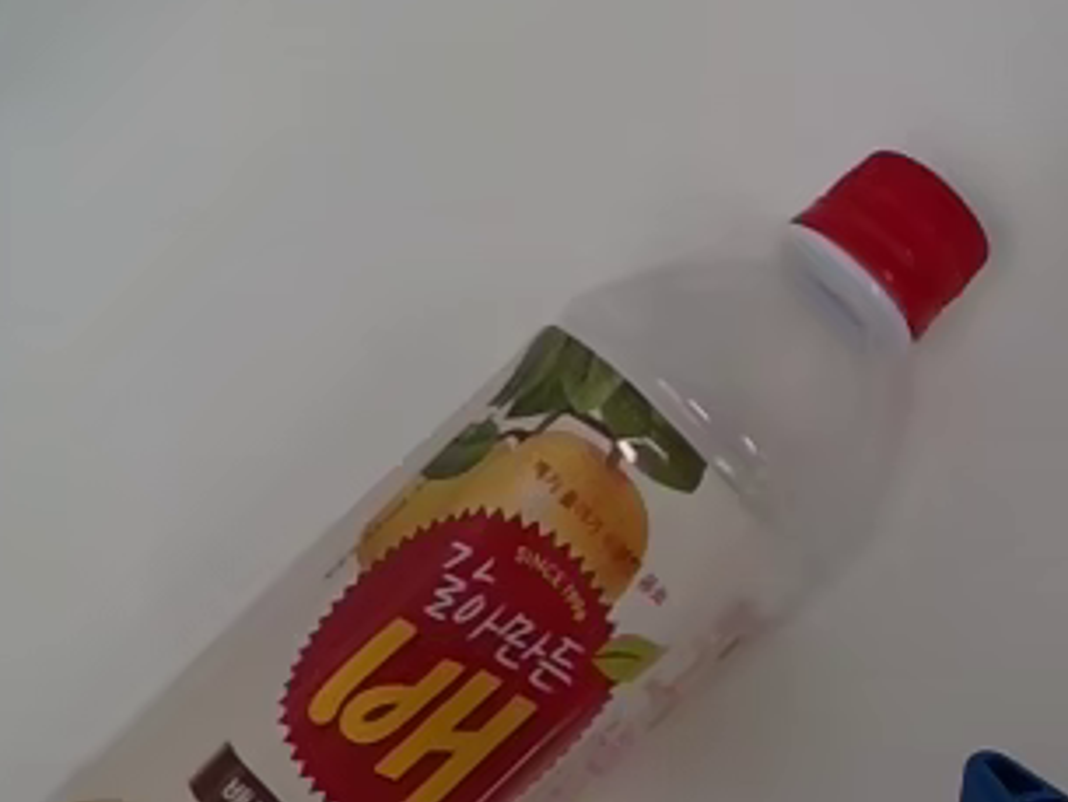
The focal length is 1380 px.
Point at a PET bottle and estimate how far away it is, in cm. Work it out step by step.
Location: (495, 639)
Endpoints: (385, 478), (631, 742)
Apparent span = √((631 − 385)² + (742 − 478)²) = 361 px
Actual span ≈ 6.4 cm
Depth = focal length × actual span ÷ apparent span = 1380 × 6.4 ÷ 361 = 24.5 cm
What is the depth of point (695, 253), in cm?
30.3
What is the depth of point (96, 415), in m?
0.34
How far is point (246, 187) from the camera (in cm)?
34.8
